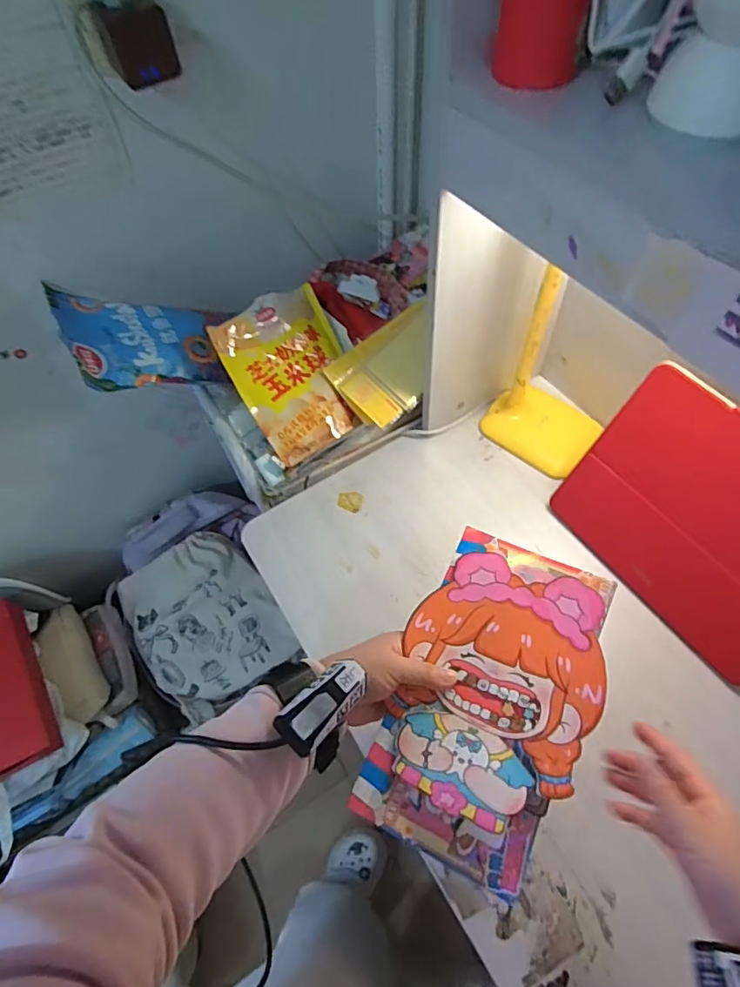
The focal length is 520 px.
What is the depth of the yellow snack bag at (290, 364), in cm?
72.0
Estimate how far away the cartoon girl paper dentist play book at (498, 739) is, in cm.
43.5
